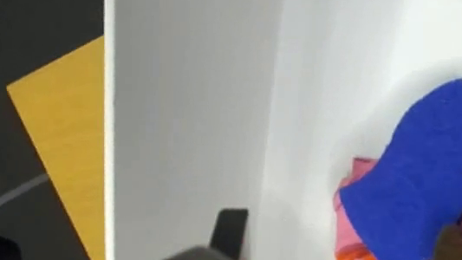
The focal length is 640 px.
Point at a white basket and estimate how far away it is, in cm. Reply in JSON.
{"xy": [300, 10], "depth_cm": 42.8}
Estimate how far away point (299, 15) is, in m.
0.429
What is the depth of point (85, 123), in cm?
57.4
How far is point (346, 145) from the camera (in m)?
0.448
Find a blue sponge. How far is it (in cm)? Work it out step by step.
Location: (450, 155)
Opposite edges: (391, 139), (461, 214)
Apparent span = √((461 - 391)² + (214 - 139)²) = 103 px
Physical span ≈ 6.1 cm
Depth = focal length · physical span / apparent span = 640 · 6.1 / 103 = 37.9 cm
